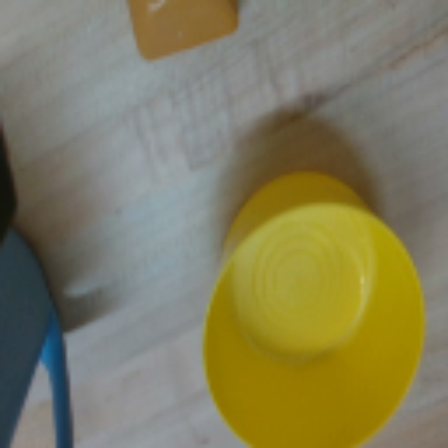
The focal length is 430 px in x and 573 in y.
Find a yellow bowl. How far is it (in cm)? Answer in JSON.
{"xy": [313, 337], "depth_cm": 26.4}
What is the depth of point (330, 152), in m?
0.228
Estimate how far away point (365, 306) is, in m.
0.254
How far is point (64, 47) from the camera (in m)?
0.213
